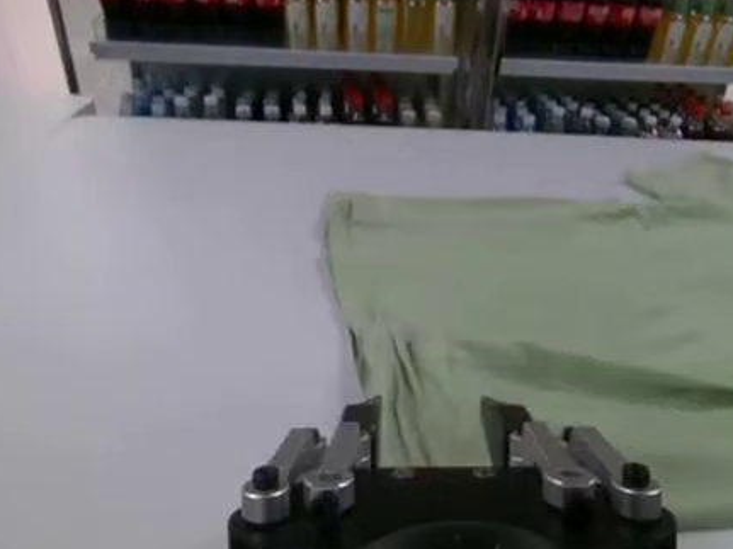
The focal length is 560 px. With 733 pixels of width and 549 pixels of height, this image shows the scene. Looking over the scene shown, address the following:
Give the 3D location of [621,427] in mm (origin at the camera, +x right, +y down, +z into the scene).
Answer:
(144, 86, 305)

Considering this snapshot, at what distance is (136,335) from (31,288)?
100mm

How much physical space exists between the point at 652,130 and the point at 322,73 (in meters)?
0.967

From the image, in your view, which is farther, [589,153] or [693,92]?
[693,92]

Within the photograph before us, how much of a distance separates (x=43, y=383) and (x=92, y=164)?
31.7 cm

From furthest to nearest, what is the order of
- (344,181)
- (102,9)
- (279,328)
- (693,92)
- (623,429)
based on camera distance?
1. (693,92)
2. (102,9)
3. (344,181)
4. (279,328)
5. (623,429)

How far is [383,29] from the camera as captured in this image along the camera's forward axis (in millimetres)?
1389

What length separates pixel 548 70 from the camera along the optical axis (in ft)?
4.702

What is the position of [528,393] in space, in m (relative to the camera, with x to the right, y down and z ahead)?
(0.096, 0.070, 0.325)

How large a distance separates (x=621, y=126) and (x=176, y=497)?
1614 mm

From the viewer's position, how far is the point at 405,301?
1.286ft

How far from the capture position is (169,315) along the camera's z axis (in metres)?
0.378

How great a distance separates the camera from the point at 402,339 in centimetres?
35.5

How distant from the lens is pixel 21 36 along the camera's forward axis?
6.541ft

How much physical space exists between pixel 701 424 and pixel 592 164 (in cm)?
40.2

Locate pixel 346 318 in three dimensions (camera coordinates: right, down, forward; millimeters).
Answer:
(-13, 29, 372)

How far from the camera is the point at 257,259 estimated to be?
43.9 centimetres

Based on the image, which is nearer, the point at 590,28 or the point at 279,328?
the point at 279,328

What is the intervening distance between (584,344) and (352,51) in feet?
4.012

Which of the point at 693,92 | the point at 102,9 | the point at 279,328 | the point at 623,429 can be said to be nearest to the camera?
the point at 623,429

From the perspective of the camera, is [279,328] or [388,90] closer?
[279,328]

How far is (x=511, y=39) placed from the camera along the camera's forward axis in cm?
143.7

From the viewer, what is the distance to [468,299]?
399 millimetres
